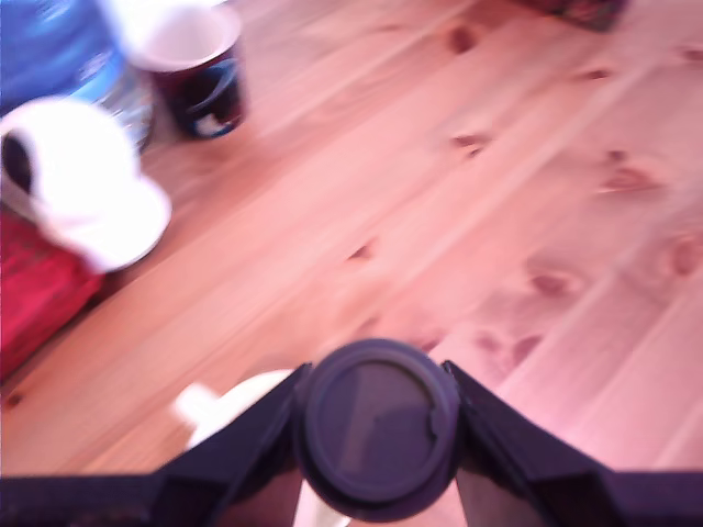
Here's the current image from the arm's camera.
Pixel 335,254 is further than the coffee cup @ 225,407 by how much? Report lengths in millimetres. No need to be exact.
Approximately 134 mm.
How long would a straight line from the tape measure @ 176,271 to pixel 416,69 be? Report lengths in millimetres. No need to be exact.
No tape measure visible.
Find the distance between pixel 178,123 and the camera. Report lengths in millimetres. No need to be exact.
Approximately 418 mm.
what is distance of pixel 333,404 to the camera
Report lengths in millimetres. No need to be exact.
Approximately 97 mm.
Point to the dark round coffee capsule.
377,423
